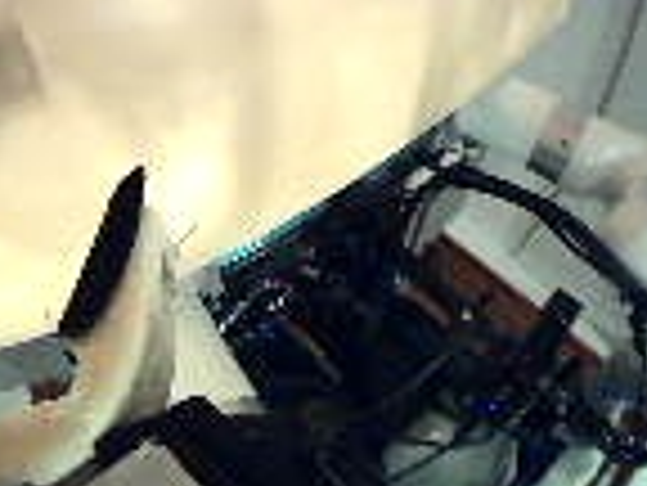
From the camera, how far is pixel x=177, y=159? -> Its depth is about 14.1 cm.
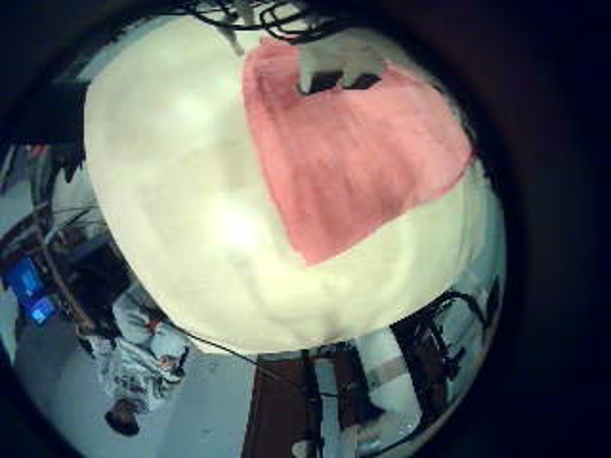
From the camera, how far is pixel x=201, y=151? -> Its depth is about 11.9 cm.
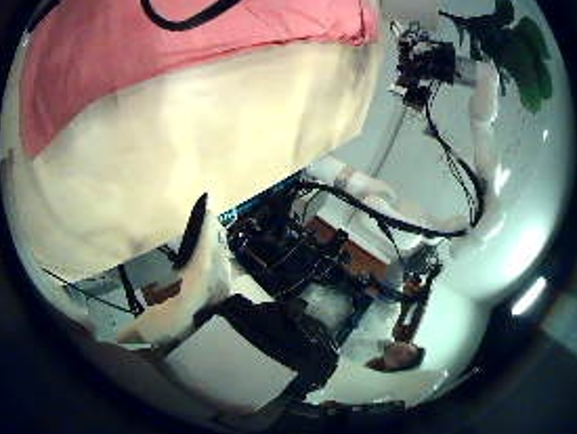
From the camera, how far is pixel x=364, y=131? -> Its depth is about 105.0 cm.
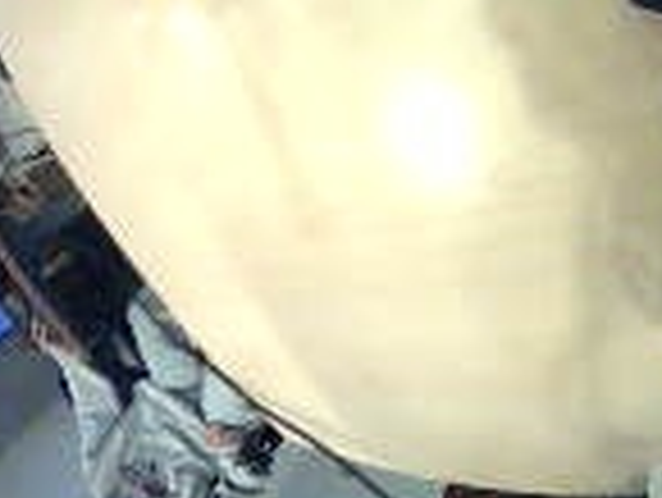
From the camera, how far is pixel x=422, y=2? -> Its depth is about 7.1 cm.
